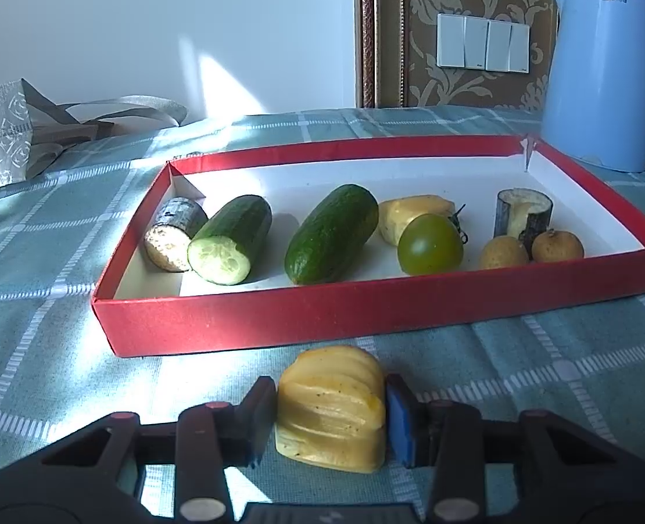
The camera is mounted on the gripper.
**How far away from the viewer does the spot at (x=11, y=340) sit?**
19.3 cm

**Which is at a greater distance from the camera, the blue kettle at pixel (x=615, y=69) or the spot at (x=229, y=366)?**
the blue kettle at pixel (x=615, y=69)

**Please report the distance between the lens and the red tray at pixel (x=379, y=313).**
18.8 cm

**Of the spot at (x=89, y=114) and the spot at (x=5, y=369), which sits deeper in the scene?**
the spot at (x=89, y=114)

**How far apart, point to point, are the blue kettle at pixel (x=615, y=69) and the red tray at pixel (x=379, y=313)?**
41.4 cm

